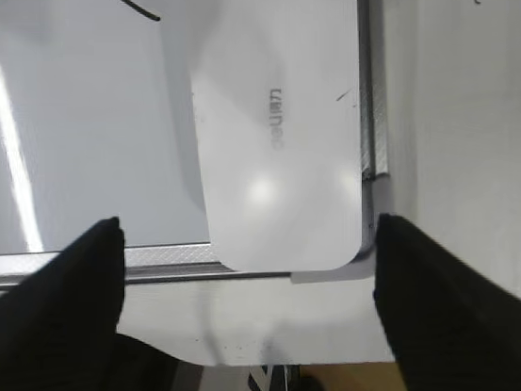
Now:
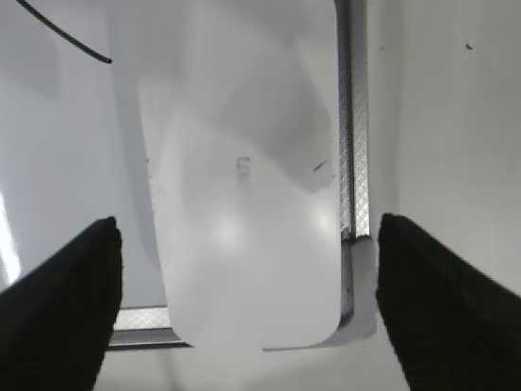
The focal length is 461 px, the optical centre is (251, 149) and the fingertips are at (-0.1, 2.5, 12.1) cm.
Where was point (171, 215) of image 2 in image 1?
[213, 144]
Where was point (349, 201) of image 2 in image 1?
[369, 142]
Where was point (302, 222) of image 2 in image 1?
[327, 154]
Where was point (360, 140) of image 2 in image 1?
[378, 85]
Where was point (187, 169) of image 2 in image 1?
[226, 101]
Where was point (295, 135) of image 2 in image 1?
[320, 67]
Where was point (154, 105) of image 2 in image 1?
[197, 43]
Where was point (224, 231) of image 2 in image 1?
[258, 164]
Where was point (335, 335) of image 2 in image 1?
[354, 268]
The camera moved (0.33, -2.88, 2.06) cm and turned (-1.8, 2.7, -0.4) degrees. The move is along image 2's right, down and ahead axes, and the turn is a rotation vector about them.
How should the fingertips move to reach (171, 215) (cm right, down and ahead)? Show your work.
Match in image 1: (213, 144)
Lens distortion: small
Corrected for the turn = (213, 144) rotated by (1.8, -2.7, 0.4) degrees = (191, 129)
Parallax in y = 129 − 215 = -86 px
Pixels from centre = 129 − 149 = -20 px
Depth = (focal length × move down − pixels from centre × move ahead) ÷ parallax = (461 × (-2.88) − (-20) × 2.06) ÷ (-86) = (-1327.68 − (-41.2)) ÷ (-86) = -1286.48 ÷ (-86) = 15.0 cm
Right of the camera = (x − centre x) × depth ÷ focal length = (171 − 251) × 15.0 ÷ 461 = -2.6 cm
Down from the camera = (y − centre y) × depth ÷ focal length = (215 − 149) × 15.0 ÷ 461 = 2.1 cm
From the fingertips = (right, down, depth) − fingertips = (-2.6, 2.1, 15.0) − (-0.1, 2.5, 12.1) = (-2.5, -0.4, 2.9) cm
Between the fingers? no
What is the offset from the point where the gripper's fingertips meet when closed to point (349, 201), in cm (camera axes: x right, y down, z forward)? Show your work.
Match in image 1: (369, 142)
Lens distortion: small
Corrected for the turn = (369, 142) rotated by (1.8, -2.7, 0.4) degrees = (346, 128)
Parallax in y = 128 − 201 = -73 px
Pixels from centre = 128 − 149 = -21 px
Depth = (focal length × move down − pixels from centre × move ahead) ÷ parallax = (461 × (-2.88) − (-21) × 2.06) ÷ (-73) = (-1327.68 − (-43.26)) ÷ (-73) = -1284.42 ÷ (-73) = 17.6 cm
Right of the camera = (x − centre x) × depth ÷ focal length = (349 − 251) × 17.6 ÷ 461 = 3.7 cm
Down from the camera = (y − centre y) × depth ÷ focal length = (201 − 149) × 17.6 ÷ 461 = 2.0 cm
From the fingertips = (right, down, depth) − fingertips = (3.7, 2.0, 17.6) − (-0.1, 2.5, 12.1) = (3.8, -0.5, 5.5) cm
Between the fingers? no
